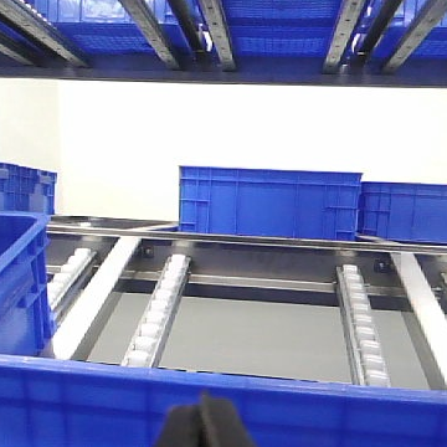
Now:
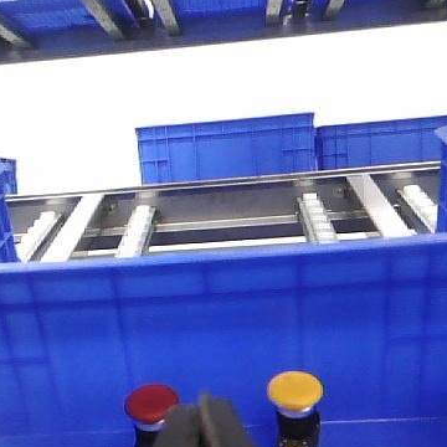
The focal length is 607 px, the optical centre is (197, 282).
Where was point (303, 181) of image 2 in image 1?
[345, 251]
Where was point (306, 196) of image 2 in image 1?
[346, 268]
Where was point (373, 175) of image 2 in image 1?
[417, 255]
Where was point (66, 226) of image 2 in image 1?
[101, 272]
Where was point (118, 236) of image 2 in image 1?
[151, 282]
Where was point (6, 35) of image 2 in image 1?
[63, 53]
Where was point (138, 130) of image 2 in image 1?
[182, 168]
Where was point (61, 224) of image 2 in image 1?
[96, 264]
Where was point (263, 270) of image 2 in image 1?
[306, 406]
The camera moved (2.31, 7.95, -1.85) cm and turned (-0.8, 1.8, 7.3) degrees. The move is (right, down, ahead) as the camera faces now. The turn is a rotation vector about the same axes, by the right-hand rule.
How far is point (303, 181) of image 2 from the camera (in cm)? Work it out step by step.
In image 1: (345, 251)
Lens distortion: small
With the camera's turn undone = (345, 251) rotated by (0.8, -1.8, -7.3) degrees = (320, 226)
Shift in y = 226 - 181 = 45 px
Pixels from centre = 226 - 282 = -56 px
Depth = (focal length × move down - pixels from centre × move ahead) / shift = (607 × 7.95 - (-56) × (-1.85)) / 45 = (4825.65 - 103.6) / 45 = 4722.05 / 45 = 104.9 cm
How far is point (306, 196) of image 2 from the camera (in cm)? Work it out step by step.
In image 1: (346, 268)
Lens distortion: small
With the camera's turn undone = (346, 268) rotated by (0.8, -1.8, -7.3) degrees = (323, 242)
Shift in y = 242 - 196 = 46 px
Pixels from centre = 242 - 282 = -40 px
Depth = (focal length × move down - pixels from centre × move ahead) / shift = (607 × 7.95 - (-40) × (-1.85)) / 46 = (4825.65 - 74) / 46 = 4751.65 / 46 = 103.3 cm
